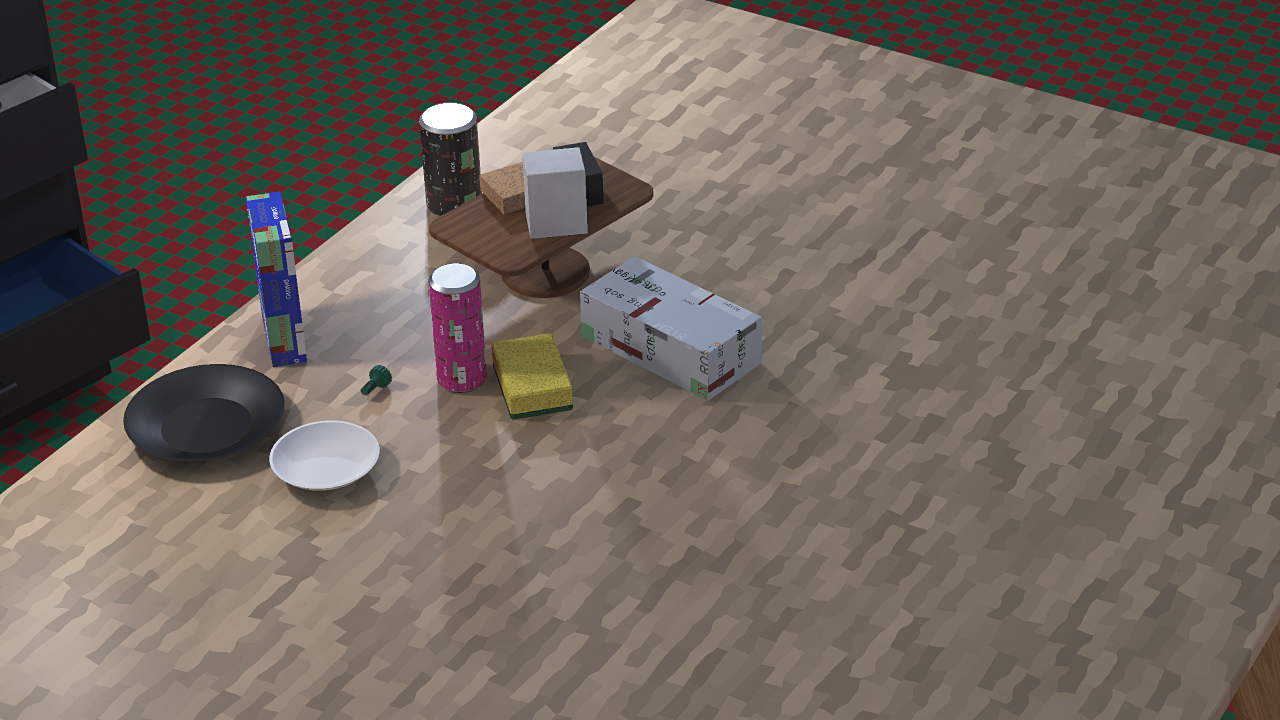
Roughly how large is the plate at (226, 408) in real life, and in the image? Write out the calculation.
True size ~ 16.5 cm
Endpoints: (124, 425), (283, 399)
Size in pixels = sqrt((283 - 124)**2 + (425 - 399)**2) = 161 px
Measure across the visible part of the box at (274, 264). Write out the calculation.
True size ~ 18.3 cm
Endpoints: (265, 194), (288, 364)
Size in pixels = sqrt((288 - 265)**2 + (364 - 194)**2) = 172 px
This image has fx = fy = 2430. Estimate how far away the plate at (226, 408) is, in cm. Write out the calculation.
Distance from the camera = focal length * true size / size in pixels = 2430 * 16.5 / 161 = 249.0 cm
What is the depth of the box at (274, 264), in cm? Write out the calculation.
Distance from the camera = focal length * true size / size in pixels = 2430 * 18.3 / 172 = 258.5 cm
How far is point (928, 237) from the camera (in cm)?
278.5
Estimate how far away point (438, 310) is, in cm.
250.4
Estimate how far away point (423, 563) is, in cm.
234.4
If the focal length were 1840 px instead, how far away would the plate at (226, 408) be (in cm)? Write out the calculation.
Distance from the camera = focal length * true size / size in pixels = 1840 * 16.5 / 161 = 188.6 cm
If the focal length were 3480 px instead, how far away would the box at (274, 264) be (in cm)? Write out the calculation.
Distance from the camera = focal length * true size / size in pixels = 3480 * 18.3 / 172 = 370.3 cm
